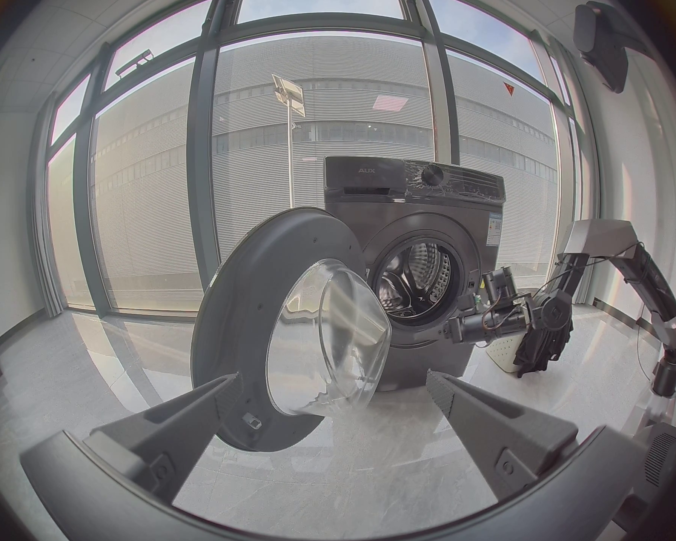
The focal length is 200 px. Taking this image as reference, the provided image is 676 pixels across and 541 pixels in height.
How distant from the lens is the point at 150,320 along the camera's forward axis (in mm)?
1172

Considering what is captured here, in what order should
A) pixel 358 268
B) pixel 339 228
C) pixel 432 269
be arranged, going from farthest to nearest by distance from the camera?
pixel 432 269 → pixel 358 268 → pixel 339 228

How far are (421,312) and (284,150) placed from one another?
1.105 m

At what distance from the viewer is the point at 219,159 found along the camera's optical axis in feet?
3.274

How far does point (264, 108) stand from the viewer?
929 millimetres

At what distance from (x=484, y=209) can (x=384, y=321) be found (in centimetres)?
48.4

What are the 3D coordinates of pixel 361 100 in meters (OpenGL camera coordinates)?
(0.151, 1.014, -0.948)

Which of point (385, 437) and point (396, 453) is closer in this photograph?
point (396, 453)

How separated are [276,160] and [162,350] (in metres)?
1.342

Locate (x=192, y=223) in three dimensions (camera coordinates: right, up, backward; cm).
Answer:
(-83.0, 28.0, -94.8)

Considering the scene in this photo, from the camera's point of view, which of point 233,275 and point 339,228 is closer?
point 233,275

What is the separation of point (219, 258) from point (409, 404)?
132.3 cm

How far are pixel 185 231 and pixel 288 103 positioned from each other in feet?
3.378

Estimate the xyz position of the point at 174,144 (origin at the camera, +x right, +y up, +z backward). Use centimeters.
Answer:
(-106.3, 84.3, -90.7)

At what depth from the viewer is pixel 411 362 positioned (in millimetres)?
662

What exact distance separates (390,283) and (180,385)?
110.1cm

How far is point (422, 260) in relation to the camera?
822mm

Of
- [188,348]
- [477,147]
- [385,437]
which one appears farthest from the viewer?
[477,147]

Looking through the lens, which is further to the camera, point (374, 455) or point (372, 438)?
point (372, 438)

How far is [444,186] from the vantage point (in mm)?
486

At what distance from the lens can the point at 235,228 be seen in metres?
1.127

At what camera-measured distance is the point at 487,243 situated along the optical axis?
0.549 meters

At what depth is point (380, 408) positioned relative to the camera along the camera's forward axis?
63.6cm
